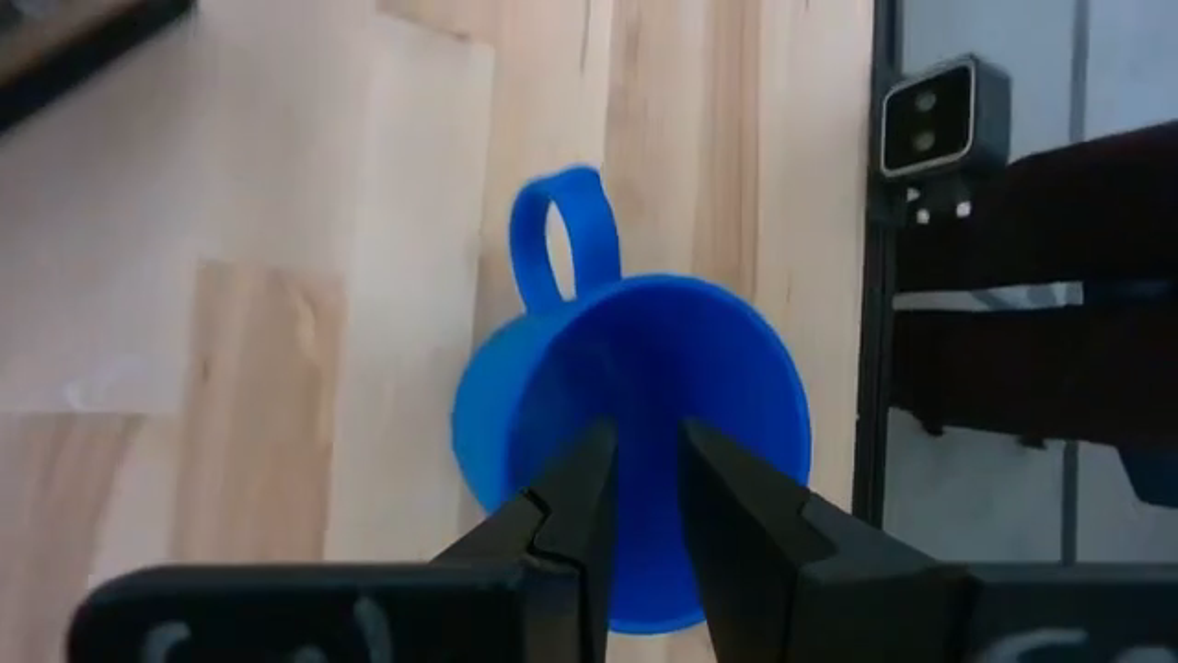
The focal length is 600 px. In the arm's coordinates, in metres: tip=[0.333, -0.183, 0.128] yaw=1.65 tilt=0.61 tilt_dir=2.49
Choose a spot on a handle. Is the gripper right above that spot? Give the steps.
Handle: pixel (571, 186)
Spot straight below the gripper: (483, 419)
Error right in the picture ~ 0.002 m
Error up in the picture ~ 0.061 m
Picture right, in the arm's axes = (cos(yaw), sin(yaw)) = (cos(1.65), sin(1.65)) = (-0.079, 0.997)
Picture up, in the arm's axes = (-sin(yaw), cos(yaw)) = (-0.997, -0.079)
Move = error right * picture right + error up * picture up = 0.002 * (-0.079, 0.997) + 0.061 * (-0.997, -0.079) = (-0.061, -0.003) m
Target = tip + move = (0.333, -0.183) + (-0.061, -0.003) = (0.272, -0.186) m
Distance to move = sqrt((-0.061)**2 + (-0.003)**2) = 0.061 m
Lined up (within 0.02 m)? 0.061 >= 0.02, so no
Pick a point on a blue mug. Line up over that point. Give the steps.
Blue mug: pixel (652, 352)
Spot straight below the gripper: (483, 419)
Error right in the picture ~ 0.044 m
Error up in the picture ~ 0.023 m
Picture right, in the arm's axes = (cos(yaw), sin(yaw)) = (cos(1.65), sin(1.65)) = (-0.079, 0.997)
Picture up, in the arm's axes = (-sin(yaw), cos(yaw)) = (-0.997, -0.079)
Move = error right * picture right + error up * picture up = 0.044 * (-0.079, 0.997) + 0.023 * (-0.997, -0.079) = (-0.026, 0.042) m
Target = tip + move = (0.333, -0.183) + (-0.026, 0.042) = (0.307, -0.141) m
Distance to move = sqrt((-0.026)**2 + 0.042**2) = 0.049 m
Lined up already (within 0.02 m)? 0.049 >= 0.02, so no
